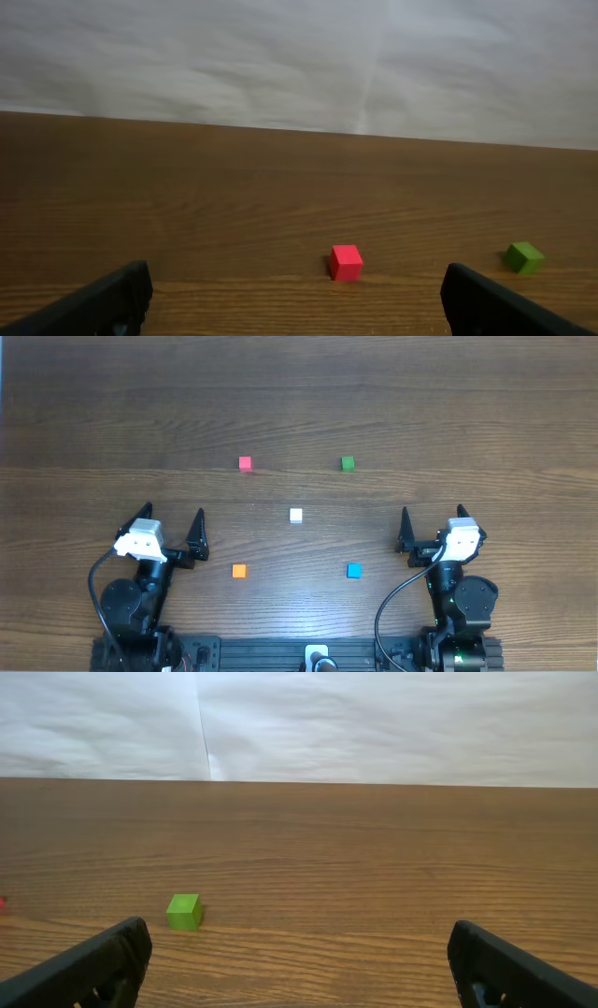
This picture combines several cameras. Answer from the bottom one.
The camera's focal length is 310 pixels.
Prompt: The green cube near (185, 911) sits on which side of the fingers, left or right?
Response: left

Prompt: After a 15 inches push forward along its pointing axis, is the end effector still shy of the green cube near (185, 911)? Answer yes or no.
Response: no

